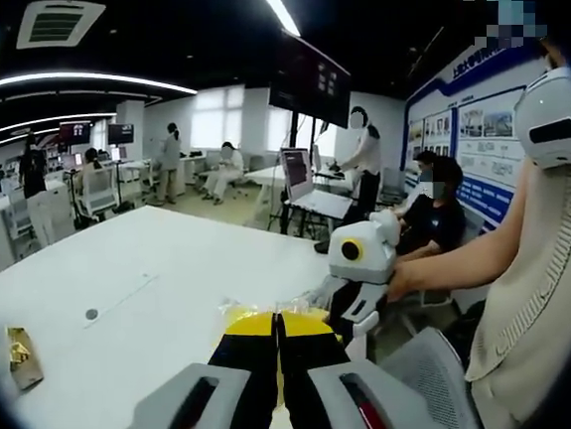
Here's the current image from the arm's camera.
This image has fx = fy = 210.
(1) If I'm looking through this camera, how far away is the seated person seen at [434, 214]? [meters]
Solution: 1.07
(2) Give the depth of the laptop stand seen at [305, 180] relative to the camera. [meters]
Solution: 1.09
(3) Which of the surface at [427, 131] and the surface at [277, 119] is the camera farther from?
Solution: surface at [277, 119]
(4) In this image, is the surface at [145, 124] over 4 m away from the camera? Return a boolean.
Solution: True
